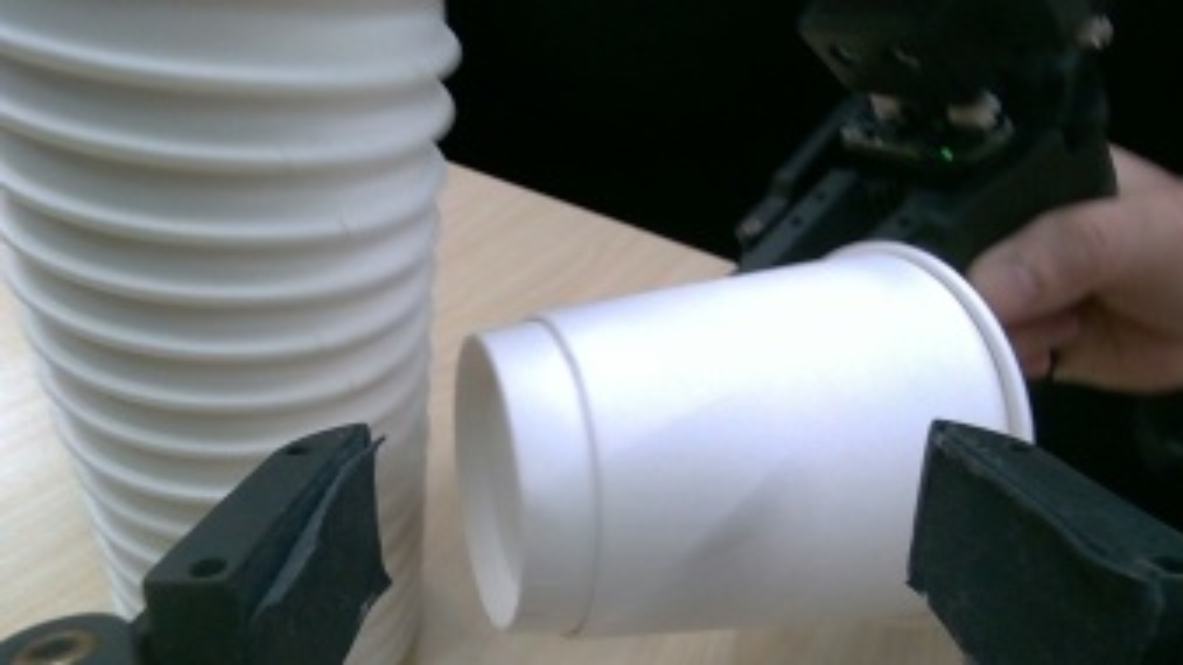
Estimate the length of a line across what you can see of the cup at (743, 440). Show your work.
Physical size ≈ 7.2 cm
Edge pixels: (731, 278), (757, 624)
Apparent size = √((757 - 731)² + (624 - 278)²) = 347 px
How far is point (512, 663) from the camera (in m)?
0.253
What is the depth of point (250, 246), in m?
0.136
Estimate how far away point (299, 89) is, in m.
0.127
